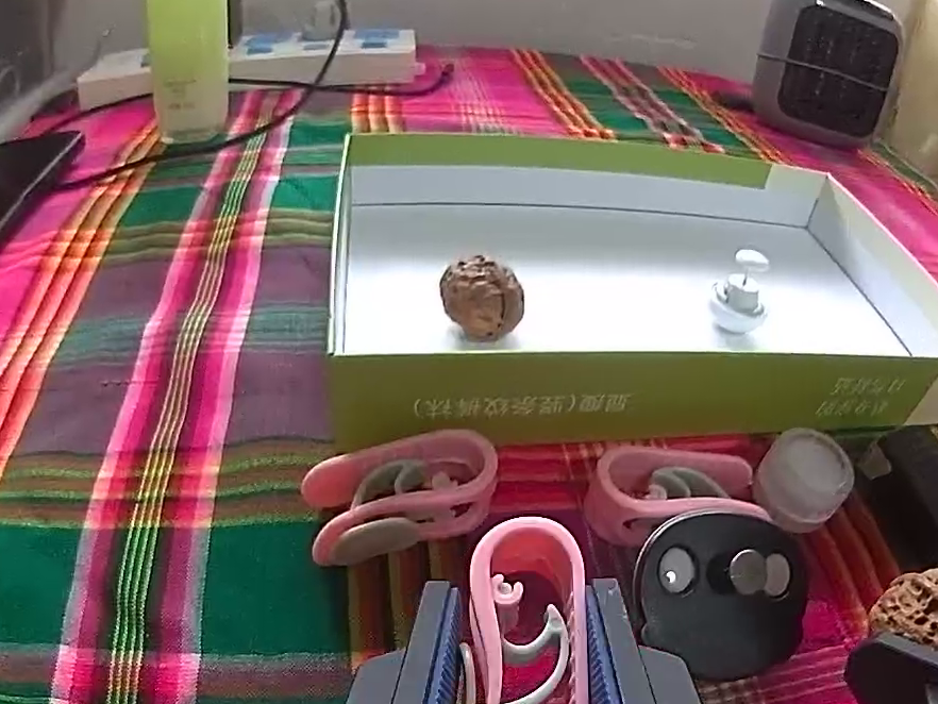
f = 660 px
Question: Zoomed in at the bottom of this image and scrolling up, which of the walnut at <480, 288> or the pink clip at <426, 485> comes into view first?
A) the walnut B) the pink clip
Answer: B) the pink clip

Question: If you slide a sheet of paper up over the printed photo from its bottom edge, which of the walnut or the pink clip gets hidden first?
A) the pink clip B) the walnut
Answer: A) the pink clip

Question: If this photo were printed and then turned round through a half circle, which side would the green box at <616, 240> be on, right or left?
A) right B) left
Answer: B) left

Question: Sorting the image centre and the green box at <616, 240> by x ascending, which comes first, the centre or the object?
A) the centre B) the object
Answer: A) the centre

